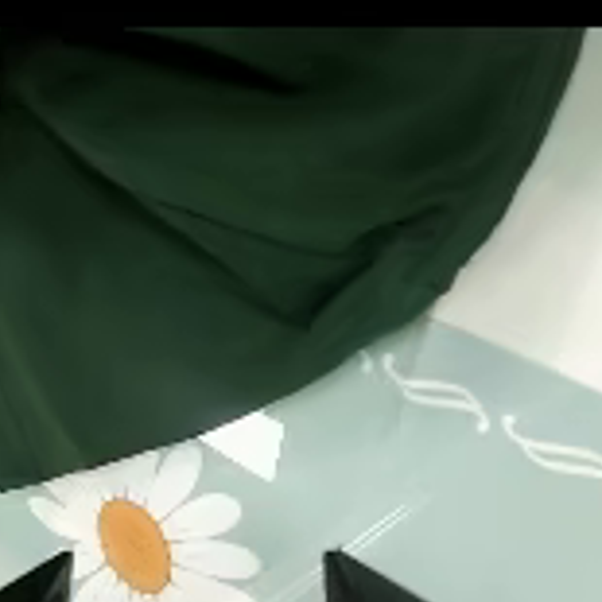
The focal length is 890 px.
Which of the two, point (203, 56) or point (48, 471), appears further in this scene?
point (48, 471)

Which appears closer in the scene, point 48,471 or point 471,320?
point 471,320

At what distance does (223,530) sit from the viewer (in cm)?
30.4

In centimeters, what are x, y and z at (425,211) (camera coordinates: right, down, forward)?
(3.0, -2.1, 22.6)

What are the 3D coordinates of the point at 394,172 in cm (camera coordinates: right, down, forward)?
(2.2, -3.1, 22.5)

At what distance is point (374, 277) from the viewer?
0.769ft

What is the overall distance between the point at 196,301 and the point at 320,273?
49 millimetres

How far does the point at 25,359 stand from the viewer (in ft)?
1.089

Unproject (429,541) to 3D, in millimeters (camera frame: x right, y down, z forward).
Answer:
(36, 68, 253)

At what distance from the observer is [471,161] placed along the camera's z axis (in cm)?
21.5

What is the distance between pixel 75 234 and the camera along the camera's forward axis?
29.9 cm

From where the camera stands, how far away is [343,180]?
9.13 inches

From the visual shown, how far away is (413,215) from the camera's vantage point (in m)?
0.227

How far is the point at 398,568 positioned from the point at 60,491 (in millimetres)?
162

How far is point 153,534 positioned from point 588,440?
0.175 m

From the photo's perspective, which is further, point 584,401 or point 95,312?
point 95,312

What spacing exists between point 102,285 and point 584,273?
155mm

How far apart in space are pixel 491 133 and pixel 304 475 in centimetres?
11.7

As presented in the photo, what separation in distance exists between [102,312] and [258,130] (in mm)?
92

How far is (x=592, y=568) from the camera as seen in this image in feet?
0.740

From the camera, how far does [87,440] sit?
1.077 feet
